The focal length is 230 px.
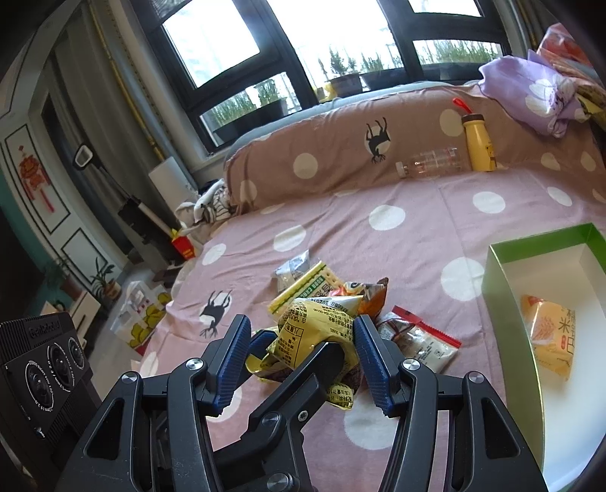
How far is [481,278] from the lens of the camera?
0.234 m

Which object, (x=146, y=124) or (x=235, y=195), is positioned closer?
(x=235, y=195)

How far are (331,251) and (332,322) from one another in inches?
11.32

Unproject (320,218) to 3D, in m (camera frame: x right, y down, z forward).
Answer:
(0.040, -0.084, 0.478)

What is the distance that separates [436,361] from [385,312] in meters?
0.094

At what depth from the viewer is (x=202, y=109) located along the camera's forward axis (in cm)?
106.5

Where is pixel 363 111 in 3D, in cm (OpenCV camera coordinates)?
(15.5, -36.4, 47.8)

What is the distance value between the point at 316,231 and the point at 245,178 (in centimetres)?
32.9

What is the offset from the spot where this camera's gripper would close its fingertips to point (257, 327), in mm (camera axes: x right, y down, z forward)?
(-65, 64, 202)

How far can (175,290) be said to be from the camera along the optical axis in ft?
2.335

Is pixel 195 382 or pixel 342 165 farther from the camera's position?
pixel 342 165

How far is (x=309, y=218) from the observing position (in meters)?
0.493

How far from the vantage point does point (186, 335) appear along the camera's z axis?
367 mm

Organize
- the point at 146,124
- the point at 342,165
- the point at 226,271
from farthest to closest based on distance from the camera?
the point at 146,124 > the point at 342,165 > the point at 226,271

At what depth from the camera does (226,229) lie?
24.38 inches

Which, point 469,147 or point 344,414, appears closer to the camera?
point 344,414

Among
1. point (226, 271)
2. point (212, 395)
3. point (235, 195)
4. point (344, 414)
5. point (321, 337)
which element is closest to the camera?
point (212, 395)

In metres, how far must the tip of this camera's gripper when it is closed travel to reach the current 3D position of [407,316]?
0.154

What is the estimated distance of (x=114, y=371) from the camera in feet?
3.459

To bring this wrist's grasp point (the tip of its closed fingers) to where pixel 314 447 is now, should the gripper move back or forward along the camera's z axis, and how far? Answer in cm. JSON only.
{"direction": "forward", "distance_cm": 4.9}

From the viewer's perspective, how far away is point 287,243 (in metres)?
0.456

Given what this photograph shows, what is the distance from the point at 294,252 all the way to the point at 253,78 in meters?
1.083

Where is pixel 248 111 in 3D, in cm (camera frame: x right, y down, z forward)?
(-30.1, -84.4, 111.8)

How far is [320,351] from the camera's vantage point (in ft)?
0.318

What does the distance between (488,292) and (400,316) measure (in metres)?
0.112

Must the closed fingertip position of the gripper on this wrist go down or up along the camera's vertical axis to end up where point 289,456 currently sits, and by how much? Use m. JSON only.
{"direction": "down", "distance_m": 0.026}

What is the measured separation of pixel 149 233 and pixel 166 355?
1087mm
